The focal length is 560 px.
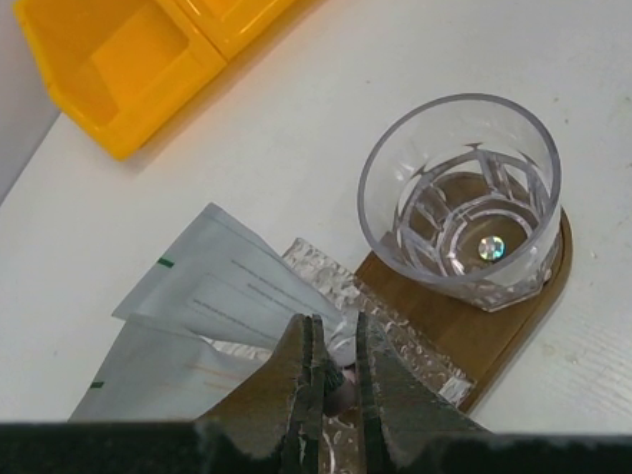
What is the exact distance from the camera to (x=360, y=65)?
1.379ft

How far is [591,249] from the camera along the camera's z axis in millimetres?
303

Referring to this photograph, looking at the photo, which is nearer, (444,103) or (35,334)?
(444,103)

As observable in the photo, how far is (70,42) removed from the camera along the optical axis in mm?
540

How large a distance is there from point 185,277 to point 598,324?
22.0cm

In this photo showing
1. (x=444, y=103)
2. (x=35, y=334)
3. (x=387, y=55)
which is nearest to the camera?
(x=444, y=103)

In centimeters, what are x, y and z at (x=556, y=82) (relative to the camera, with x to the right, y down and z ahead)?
(15.0, -9.6, 34.6)

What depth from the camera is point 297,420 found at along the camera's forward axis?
81 mm

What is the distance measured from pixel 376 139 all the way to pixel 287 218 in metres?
0.083

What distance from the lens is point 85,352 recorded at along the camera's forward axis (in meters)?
0.448

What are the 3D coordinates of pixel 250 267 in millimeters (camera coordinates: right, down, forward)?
(-24, 11, 207)

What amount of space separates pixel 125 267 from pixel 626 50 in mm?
389

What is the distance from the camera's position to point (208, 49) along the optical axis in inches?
17.45

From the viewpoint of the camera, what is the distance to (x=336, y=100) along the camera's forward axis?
41.9 cm

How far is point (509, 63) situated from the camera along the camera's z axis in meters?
0.365

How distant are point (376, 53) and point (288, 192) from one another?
0.121 m

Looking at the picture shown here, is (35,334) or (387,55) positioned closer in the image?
(387,55)

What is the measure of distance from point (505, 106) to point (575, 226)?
0.115 m

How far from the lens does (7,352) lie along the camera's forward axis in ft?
1.609

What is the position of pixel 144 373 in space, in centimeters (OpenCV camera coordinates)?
(-5.6, 4.5, 18.4)

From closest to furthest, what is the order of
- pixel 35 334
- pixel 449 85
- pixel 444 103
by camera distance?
1. pixel 444 103
2. pixel 449 85
3. pixel 35 334

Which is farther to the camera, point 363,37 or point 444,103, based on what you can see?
point 363,37

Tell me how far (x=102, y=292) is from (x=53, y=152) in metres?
0.174
